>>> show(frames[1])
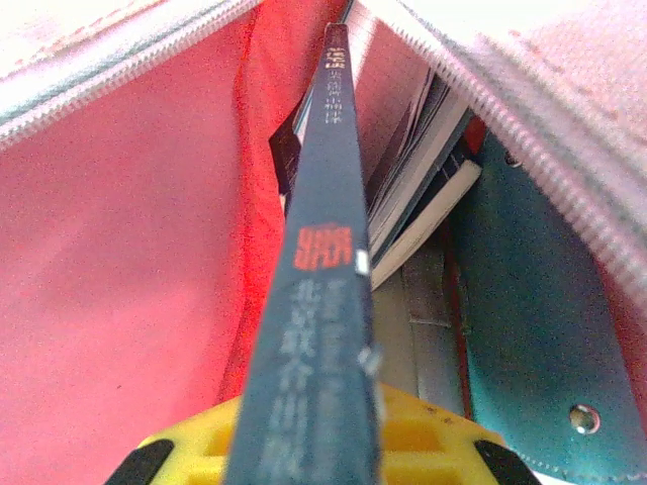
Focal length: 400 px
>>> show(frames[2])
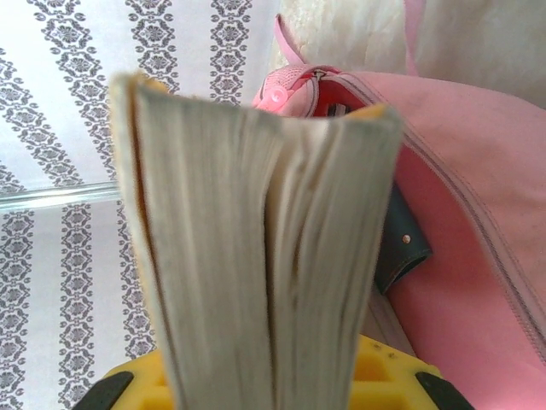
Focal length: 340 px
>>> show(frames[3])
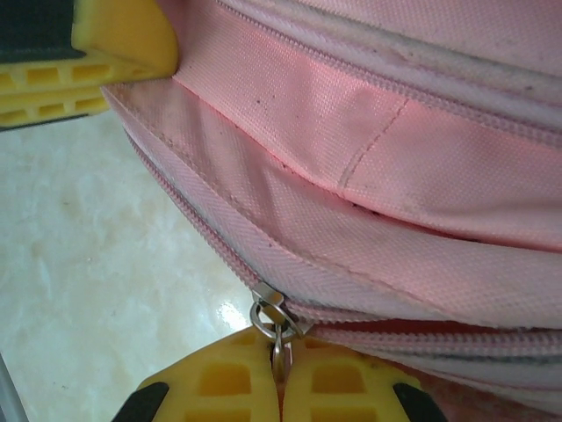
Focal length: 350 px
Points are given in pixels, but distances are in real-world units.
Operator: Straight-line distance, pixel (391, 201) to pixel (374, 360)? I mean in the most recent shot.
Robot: 3 centimeters.
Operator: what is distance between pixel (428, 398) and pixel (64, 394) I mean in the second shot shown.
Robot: 88 centimeters.
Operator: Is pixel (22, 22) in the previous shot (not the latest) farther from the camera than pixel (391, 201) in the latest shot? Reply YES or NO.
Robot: YES.
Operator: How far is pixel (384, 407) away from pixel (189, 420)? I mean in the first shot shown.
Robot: 4 centimeters.
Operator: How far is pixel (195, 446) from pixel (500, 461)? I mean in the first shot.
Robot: 5 centimeters.
